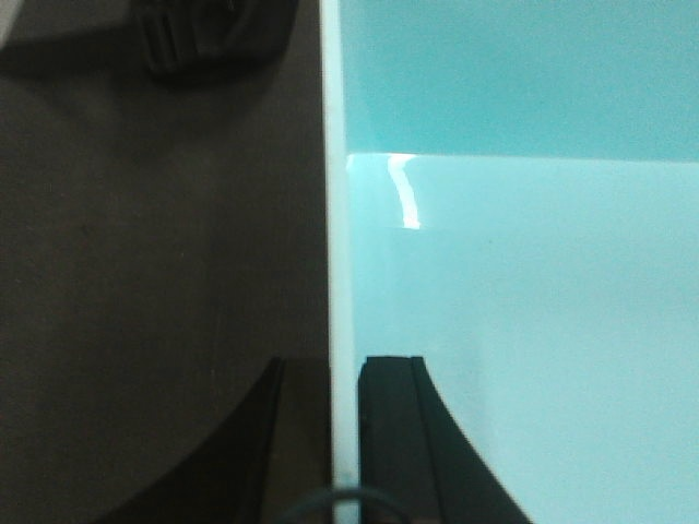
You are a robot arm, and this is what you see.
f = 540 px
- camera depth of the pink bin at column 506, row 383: No pink bin in this image.
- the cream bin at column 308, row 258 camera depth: No cream bin in view.
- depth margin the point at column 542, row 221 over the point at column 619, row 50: 30 mm.
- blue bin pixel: column 524, row 326
